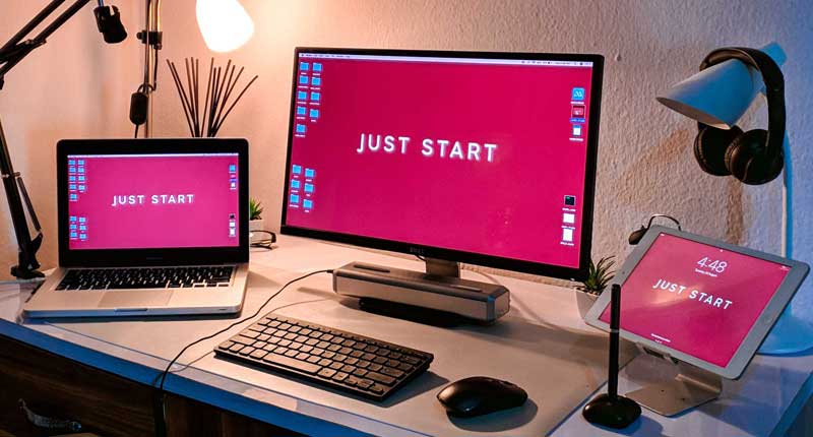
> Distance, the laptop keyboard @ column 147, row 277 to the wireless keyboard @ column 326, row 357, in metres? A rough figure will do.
0.42
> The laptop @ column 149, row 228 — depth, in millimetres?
2029
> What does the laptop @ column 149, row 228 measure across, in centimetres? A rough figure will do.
30
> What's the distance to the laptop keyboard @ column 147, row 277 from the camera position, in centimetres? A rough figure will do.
198
